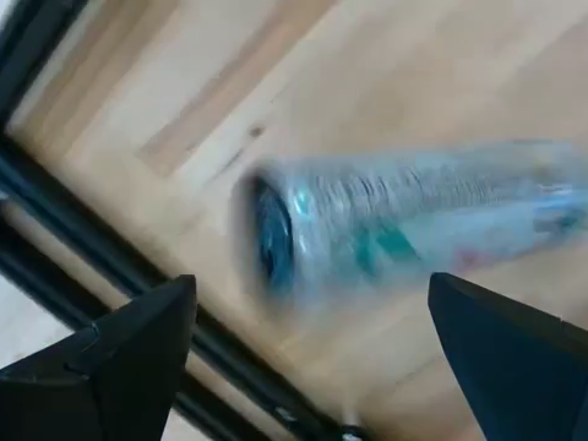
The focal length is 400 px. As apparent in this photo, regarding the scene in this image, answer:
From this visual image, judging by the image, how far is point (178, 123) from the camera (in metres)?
0.225

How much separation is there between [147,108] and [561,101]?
0.721 ft

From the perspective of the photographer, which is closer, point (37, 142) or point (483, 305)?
point (483, 305)

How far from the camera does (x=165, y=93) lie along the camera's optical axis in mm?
220

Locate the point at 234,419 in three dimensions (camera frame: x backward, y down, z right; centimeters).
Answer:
(-29.2, 14.9, -4.4)

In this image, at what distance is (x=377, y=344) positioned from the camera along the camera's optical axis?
273 mm

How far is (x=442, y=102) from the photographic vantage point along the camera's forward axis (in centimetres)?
20.9

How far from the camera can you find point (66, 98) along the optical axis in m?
0.225

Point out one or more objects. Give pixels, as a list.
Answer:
- can [424,227]

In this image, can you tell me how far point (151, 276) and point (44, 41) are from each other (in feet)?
0.480

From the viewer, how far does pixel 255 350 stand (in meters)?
0.284

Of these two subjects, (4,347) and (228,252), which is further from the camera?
(4,347)

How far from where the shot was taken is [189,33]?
0.678 feet

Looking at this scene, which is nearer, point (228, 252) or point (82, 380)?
point (82, 380)

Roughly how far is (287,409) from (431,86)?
0.231 metres

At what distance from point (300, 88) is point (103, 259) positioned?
157mm

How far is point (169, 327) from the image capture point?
0.277ft

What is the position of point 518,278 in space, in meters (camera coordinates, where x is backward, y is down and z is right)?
(-0.244, 0.036, 0.137)
